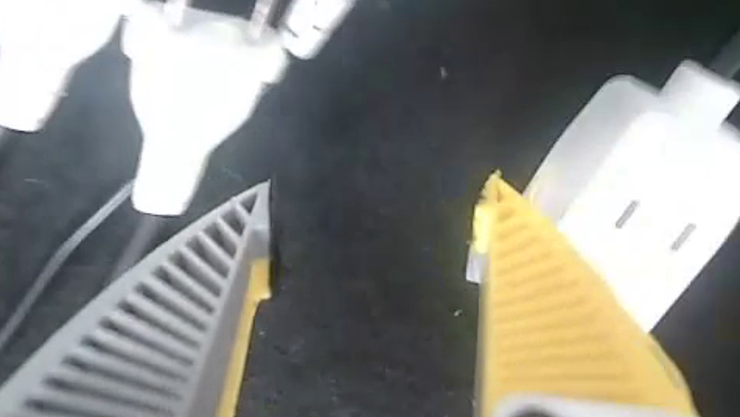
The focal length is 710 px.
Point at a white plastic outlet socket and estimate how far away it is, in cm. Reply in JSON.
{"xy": [655, 187], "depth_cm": 13.0}
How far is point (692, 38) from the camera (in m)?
0.127
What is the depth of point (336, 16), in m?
0.123
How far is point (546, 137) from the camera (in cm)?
13.4
